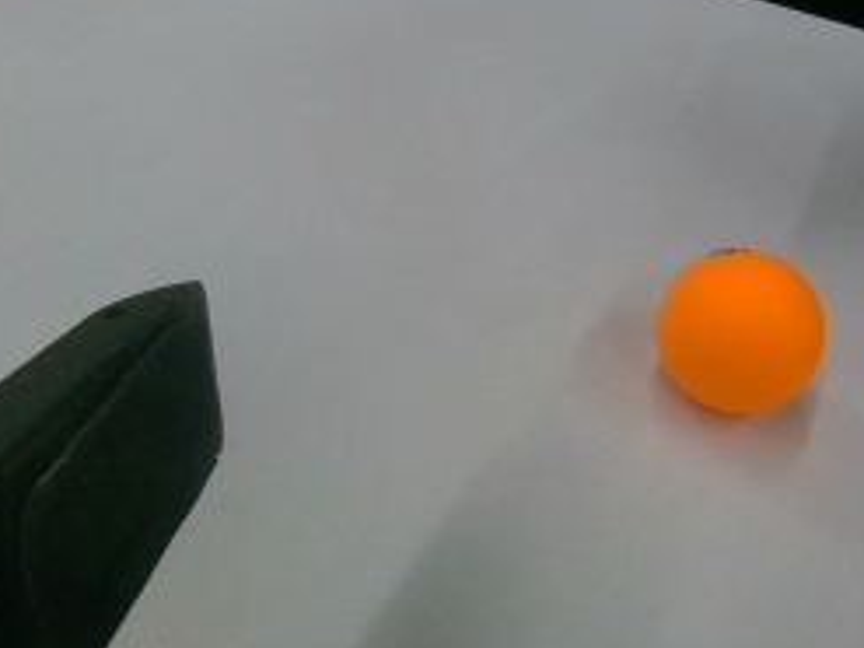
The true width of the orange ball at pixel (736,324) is 3.8 cm.
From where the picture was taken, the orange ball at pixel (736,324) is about 17.3 cm away.
